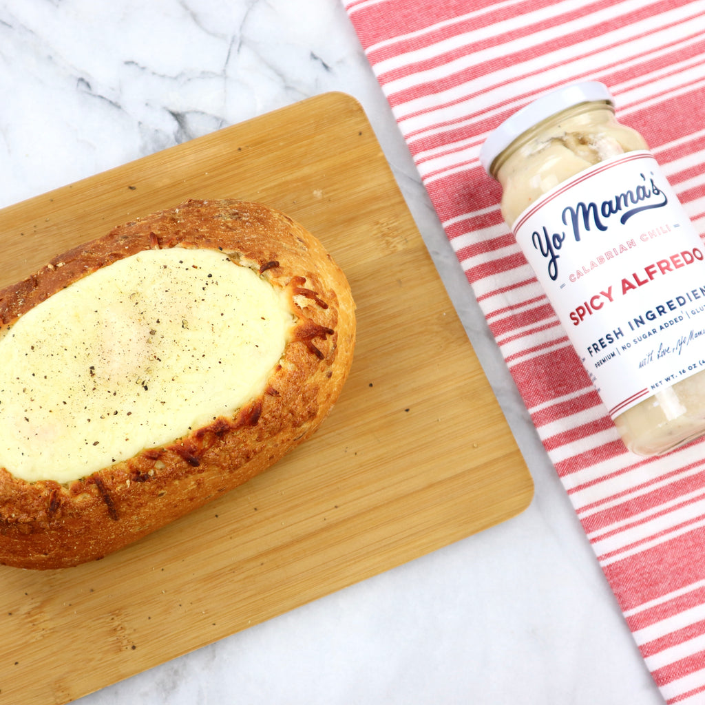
How far into the scene is the white jar lid at (539, 115), counting from the camera?
[A] 22cm [B] 43cm
[B] 43cm
In this image, which is closer: the spot at pixel (381, 208) or the spot at pixel (93, 300)?
[A] the spot at pixel (93, 300) [B] the spot at pixel (381, 208)
[A] the spot at pixel (93, 300)
Give me the depth of the spot at pixel (551, 149).
[A] 43cm [B] 70cm [C] 17cm [D] 27cm
[A] 43cm
Give the depth of the spot at pixel (215, 233) relative to the camera.
[A] 71cm [B] 43cm
[B] 43cm
The white jar lid at (539, 115) from the spot at pixel (551, 149), distance?
2cm
